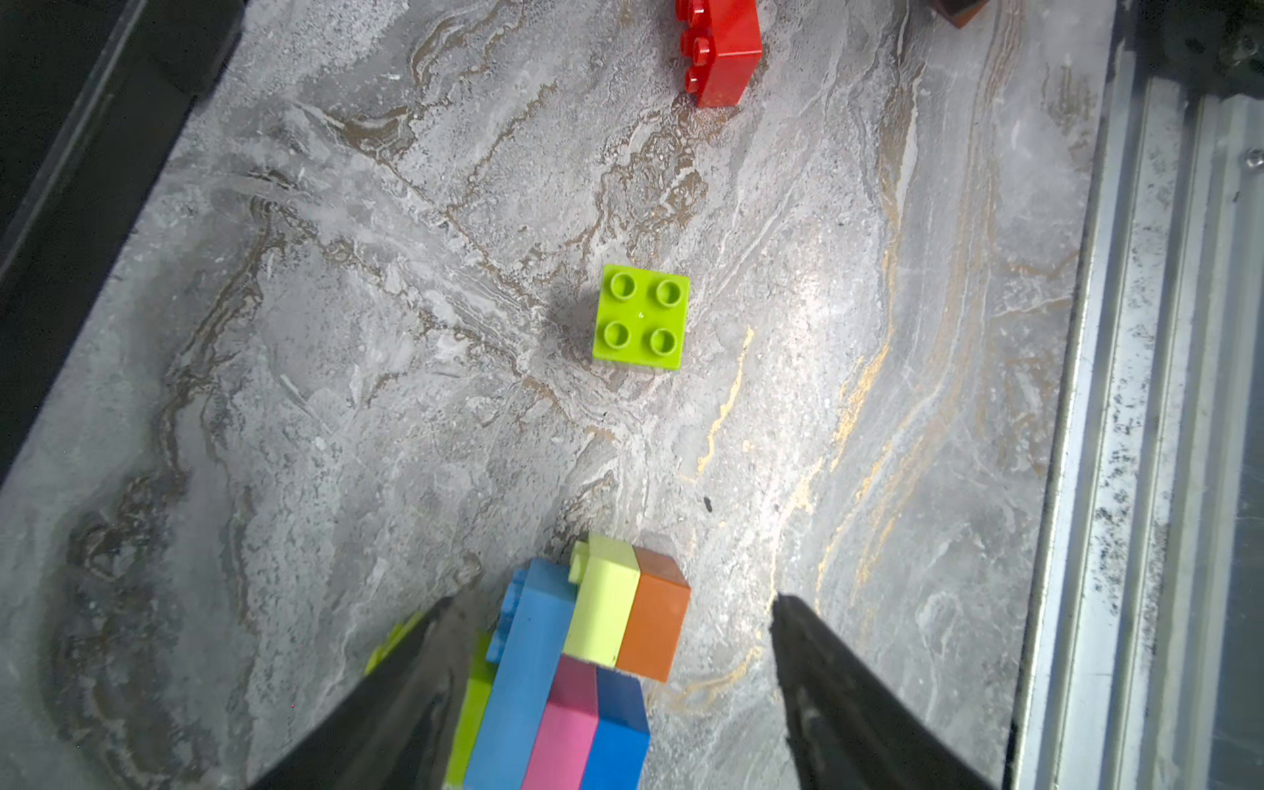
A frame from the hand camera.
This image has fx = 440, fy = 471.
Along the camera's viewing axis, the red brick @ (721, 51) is 17 cm out.
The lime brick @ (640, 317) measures 3 cm across.
